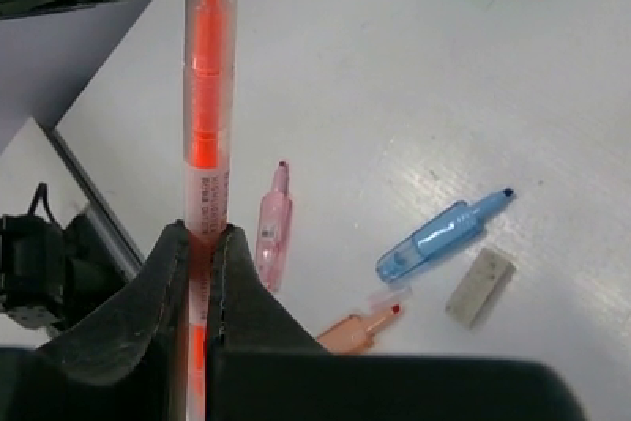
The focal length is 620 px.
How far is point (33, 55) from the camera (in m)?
0.766
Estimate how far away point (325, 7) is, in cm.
60.0
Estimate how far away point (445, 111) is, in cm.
49.3
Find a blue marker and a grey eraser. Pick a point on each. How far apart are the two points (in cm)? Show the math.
Blue marker: at (459, 224), depth ≈ 44.4 cm
Grey eraser: at (491, 271), depth ≈ 42.2 cm
Difference across the image ≈ 3.3 cm
Depth difference = 44.4 - 42.2 = 2.2 cm
Straight-line distance = sqrt(difference across the image^2 + depth difference^2) = sqrt(3.3^2 + 2.2^2) = 4.0 cm
